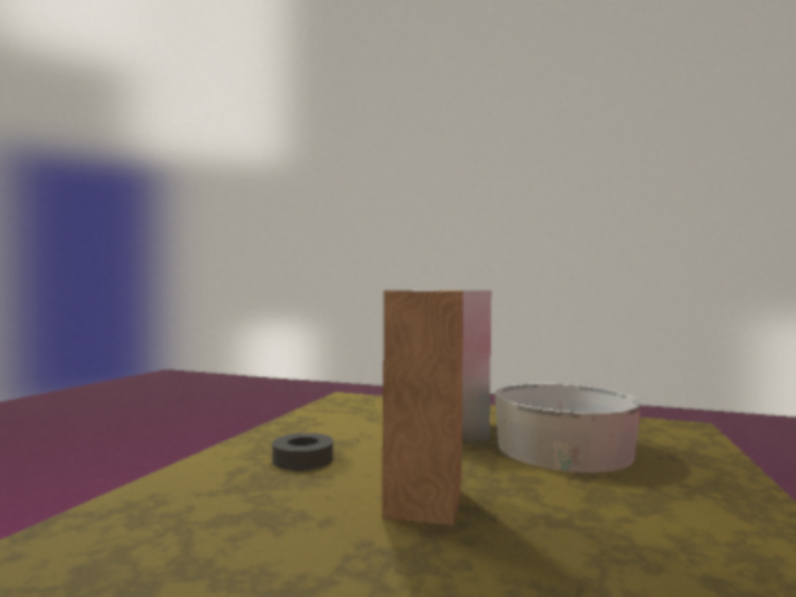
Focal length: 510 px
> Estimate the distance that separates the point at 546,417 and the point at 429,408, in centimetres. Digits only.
17.1
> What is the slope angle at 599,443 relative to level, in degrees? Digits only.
85
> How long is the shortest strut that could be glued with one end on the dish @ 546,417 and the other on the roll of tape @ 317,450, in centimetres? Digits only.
17.9
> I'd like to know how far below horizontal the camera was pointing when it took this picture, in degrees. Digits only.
1
